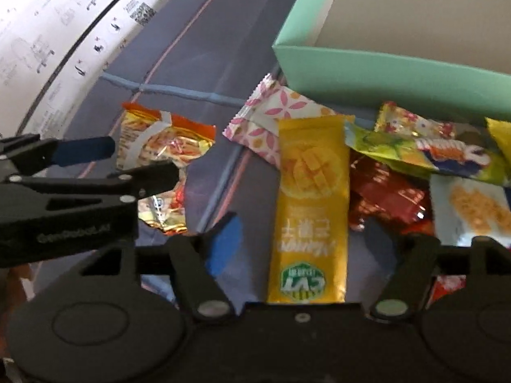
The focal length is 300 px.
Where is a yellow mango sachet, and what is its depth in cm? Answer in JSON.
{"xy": [309, 247], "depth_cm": 17.2}
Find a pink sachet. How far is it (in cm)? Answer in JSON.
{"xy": [253, 128], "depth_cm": 22.8}
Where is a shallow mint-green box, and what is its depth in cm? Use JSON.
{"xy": [452, 23], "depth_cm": 24.3}
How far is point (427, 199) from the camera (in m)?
0.162
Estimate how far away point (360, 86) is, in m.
0.204
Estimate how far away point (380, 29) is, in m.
0.259
